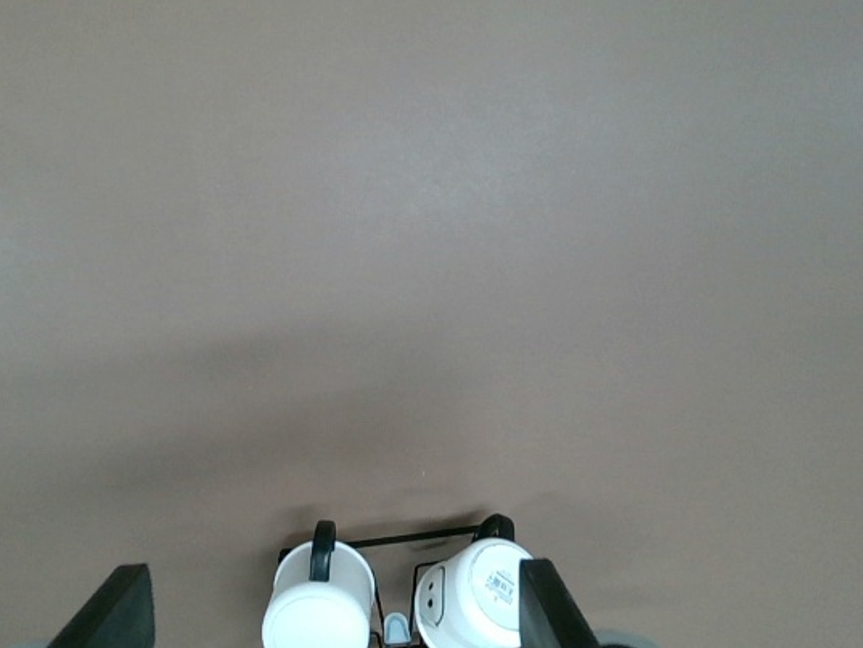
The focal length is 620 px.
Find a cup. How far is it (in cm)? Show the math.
Location: (322, 598)
Edge pixels: (274, 592), (370, 617)
Span in the image = sqrt((370 - 274)^2 + (617 - 592)^2) = 99 px
Real span: about 7.1 cm
Depth = focal length * real span / span in the image = 620 * 7.1 / 99 = 44.5 cm
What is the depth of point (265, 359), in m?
0.611
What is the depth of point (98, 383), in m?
0.613
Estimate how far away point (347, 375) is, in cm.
61.5
